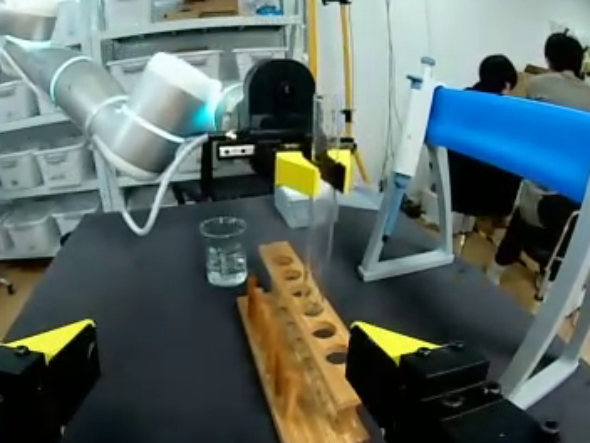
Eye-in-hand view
**Question:** So how far away from us is the surface at 20,146 in this picture in metres? Round it.
**Answer:** 1.8

**Question:** So how far away from us is the surface at 297,52 in this picture in metres? Round it.
**Answer:** 2.0

**Question:** So how far away from us is the surface at 386,108 in this picture in metres? Round it.
**Answer:** 2.6

